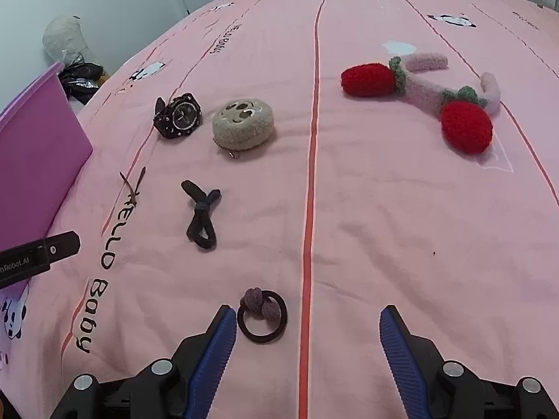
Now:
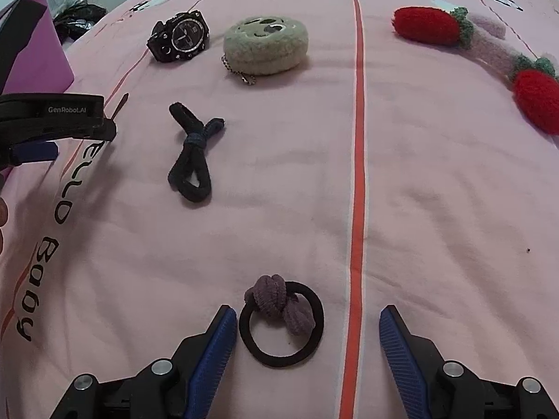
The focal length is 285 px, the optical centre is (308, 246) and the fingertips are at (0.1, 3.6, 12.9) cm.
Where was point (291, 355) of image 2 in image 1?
[269, 334]
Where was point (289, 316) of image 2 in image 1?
[264, 311]
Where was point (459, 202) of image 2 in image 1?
[380, 227]
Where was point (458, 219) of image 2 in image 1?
[379, 239]
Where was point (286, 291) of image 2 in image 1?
[262, 296]
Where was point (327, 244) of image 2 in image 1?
[288, 266]
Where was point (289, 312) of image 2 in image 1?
[265, 308]
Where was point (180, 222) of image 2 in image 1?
[197, 262]
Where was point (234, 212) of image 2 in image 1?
[232, 252]
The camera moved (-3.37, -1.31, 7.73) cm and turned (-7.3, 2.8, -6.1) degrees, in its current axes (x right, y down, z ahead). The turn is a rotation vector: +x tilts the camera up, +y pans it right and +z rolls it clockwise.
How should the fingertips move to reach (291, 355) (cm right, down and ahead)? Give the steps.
Match in image 1: (269, 334)
Lens distortion: small
With the camera's turn undone = (269, 334) rotated by (7.3, -2.8, 6.1) degrees = (249, 291)
Disparity in y = 291 − 355 = -64 px
Pixels from centre = 291 − 246 = 45 px
Depth = (focal length × move down − pixels from centre × move ahead) / disparity = (285 × (-1.31) − 45 × 7.73) / (-64) = (-373.35 − 347.85) / (-64) = -721.2 / (-64) = 11.3 cm
Right of the camera ≈ -0.7 cm
Down from the camera ≈ 4.5 cm
Offset = (right, down, depth) − fingertips = (-0.7, 4.5, 11.3) − (0.1, 3.6, 12.9) = (-0.8, 0.9, -1.6) cm
Between the fingers? yes
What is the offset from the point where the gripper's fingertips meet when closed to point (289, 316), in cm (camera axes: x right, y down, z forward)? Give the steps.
Match in image 1: (264, 311)
Lens distortion: small
With the camera's turn undone = (264, 311) rotated by (7.3, -2.8, 6.1) degrees = (246, 268)
Disparity in y = 268 − 316 = -48 px
Pixels from centre = 268 − 246 = 22 px
Depth = (focal length × move down − pixels from centre × move ahead) / disparity = (285 × (-1.31) − 22 × 7.73) / (-48) = (-373.35 − 170.06) / (-48) = -543.41 / (-48) = 11.3 cm
Right of the camera = (x − centre x) × depth / focal length = (289 − 308) × 11.3 / 285 = -0.8 cm
Down from the camera = (y − centre y) × depth / focal length = (316 − 246) × 11.3 / 285 = 2.8 cm
Offset = (right, down, depth) − fingertips = (-0.8, 2.8, 11.3) − (0.1, 3.6, 12.9) = (-0.9, -0.8, -1.6) cm
Between the fingers? maybe
